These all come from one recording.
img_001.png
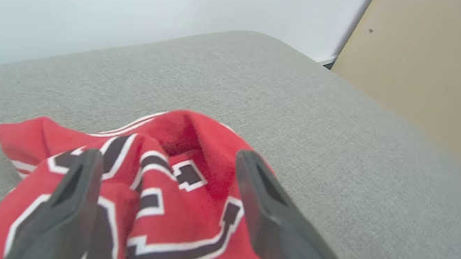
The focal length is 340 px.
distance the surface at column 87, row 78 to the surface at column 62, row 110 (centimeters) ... 7
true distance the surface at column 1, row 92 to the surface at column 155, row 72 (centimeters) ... 18
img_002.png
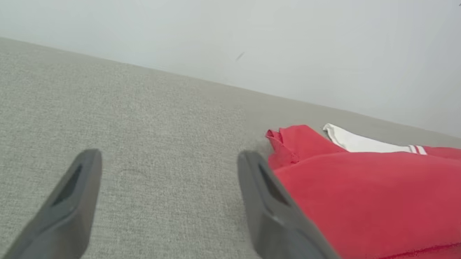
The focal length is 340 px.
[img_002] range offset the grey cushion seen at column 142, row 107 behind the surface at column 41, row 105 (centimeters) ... 6
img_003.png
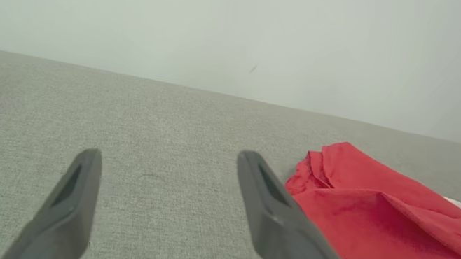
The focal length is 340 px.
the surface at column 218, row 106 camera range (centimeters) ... 45
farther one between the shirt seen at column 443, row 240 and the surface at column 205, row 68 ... surface at column 205, row 68
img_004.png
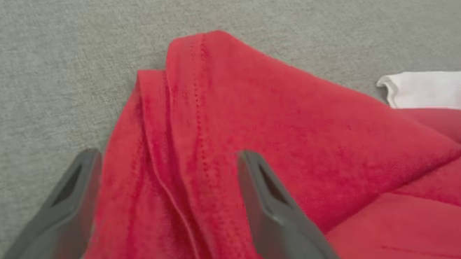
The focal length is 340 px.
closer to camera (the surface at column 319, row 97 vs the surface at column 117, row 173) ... surface at column 117, row 173
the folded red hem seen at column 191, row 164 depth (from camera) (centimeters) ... 13
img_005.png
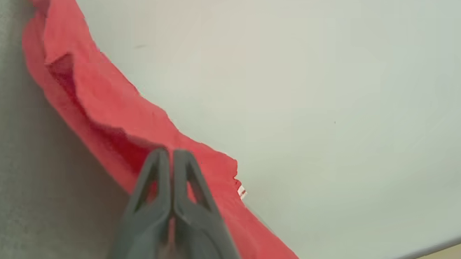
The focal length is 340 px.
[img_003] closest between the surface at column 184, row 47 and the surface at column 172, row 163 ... surface at column 172, row 163
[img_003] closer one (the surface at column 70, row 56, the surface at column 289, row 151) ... surface at column 289, row 151
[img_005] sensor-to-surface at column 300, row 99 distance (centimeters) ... 68
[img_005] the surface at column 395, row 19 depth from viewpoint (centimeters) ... 63
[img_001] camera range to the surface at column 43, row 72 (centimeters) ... 32
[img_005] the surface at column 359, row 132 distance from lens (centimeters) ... 79
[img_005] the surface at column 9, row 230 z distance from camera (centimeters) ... 14
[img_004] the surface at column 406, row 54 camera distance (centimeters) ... 27
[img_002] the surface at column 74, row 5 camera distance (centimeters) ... 55
